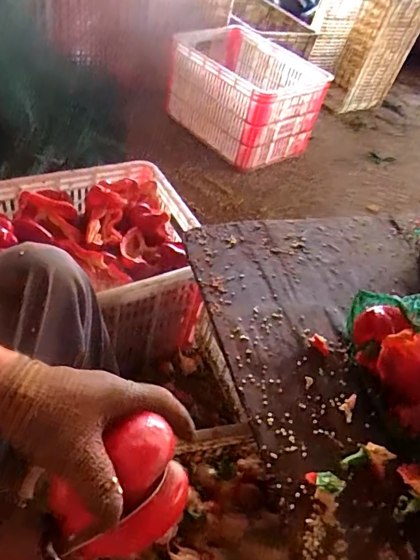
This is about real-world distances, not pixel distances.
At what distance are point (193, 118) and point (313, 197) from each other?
1.655 feet

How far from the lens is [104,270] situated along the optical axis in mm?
764

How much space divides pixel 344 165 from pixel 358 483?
1380 millimetres

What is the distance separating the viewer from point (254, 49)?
63.40 inches

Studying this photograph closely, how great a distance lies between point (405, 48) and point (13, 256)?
1.898 m

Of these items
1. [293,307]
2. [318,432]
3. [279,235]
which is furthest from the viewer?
[279,235]

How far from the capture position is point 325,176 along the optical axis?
1632 millimetres

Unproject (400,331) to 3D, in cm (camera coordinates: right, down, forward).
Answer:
(23.2, 6.3, 57.0)

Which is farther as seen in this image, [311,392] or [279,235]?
[279,235]

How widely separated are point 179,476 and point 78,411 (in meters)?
0.088

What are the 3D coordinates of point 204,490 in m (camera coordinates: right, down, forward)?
(-0.010, 0.292, 0.615)

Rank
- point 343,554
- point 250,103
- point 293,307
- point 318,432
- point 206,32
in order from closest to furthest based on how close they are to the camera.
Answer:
point 343,554 < point 318,432 < point 293,307 < point 250,103 < point 206,32

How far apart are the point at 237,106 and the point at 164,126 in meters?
0.378

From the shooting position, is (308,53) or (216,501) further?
(308,53)

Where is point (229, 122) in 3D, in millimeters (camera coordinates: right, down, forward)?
(57, -508, 1446)

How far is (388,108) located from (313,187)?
72.9 cm

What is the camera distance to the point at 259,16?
1.850 m

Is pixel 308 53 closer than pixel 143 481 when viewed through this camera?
No

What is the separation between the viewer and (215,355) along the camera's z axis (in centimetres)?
91.8

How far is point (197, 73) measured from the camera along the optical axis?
146.8 cm

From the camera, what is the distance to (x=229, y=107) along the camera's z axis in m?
1.439

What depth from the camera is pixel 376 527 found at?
0.496 metres

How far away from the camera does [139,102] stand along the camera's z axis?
170.6cm
